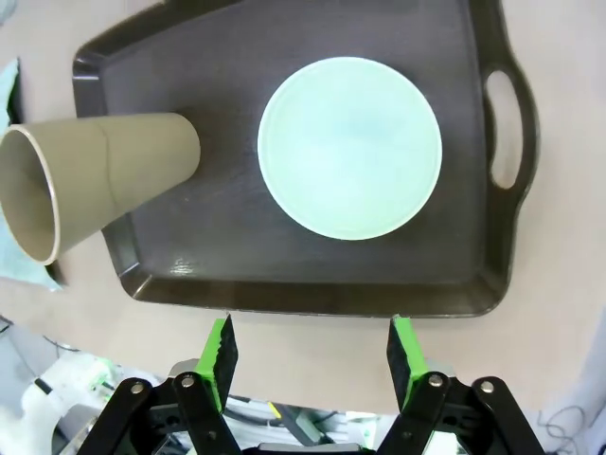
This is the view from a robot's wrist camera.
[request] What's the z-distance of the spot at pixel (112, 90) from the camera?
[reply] Its depth is about 11.5 inches.
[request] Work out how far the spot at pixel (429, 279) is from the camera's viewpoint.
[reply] It's 10.9 inches away.
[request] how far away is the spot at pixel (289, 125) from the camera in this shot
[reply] 8.6 inches, roughly.
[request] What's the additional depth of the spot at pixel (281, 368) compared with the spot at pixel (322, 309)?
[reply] About 3.0 inches.
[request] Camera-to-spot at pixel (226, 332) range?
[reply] Estimated at 5.2 inches.
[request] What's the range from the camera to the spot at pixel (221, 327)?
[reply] Somewhere near 5.0 inches.
